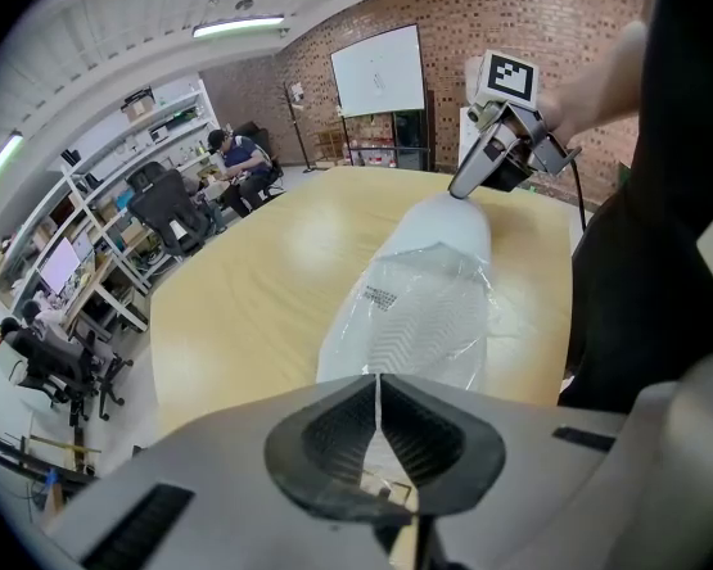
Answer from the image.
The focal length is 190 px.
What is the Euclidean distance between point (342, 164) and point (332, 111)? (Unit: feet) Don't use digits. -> three feet
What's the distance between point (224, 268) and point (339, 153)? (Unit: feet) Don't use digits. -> eleven feet
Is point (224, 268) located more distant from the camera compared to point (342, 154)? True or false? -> false
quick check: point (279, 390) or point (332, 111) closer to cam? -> point (279, 390)
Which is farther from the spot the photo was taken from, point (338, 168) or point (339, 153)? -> point (339, 153)
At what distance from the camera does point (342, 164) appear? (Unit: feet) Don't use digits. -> ten feet
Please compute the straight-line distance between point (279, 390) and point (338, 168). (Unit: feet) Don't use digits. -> two feet
